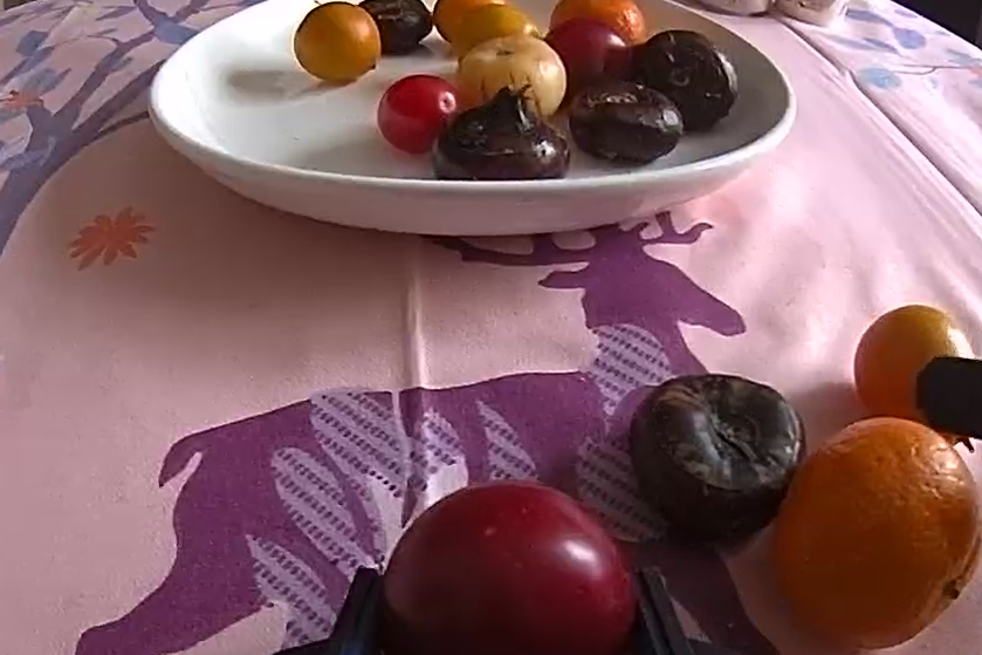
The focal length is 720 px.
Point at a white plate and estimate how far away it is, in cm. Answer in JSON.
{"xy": [290, 140], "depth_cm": 25.3}
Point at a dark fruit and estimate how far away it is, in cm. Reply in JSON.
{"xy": [720, 447], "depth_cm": 14.8}
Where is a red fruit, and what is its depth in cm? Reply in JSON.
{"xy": [512, 605], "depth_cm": 9.7}
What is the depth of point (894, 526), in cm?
11.3
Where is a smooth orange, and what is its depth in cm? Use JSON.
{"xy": [881, 520], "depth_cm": 11.5}
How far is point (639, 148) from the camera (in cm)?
23.8
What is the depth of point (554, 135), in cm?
21.6
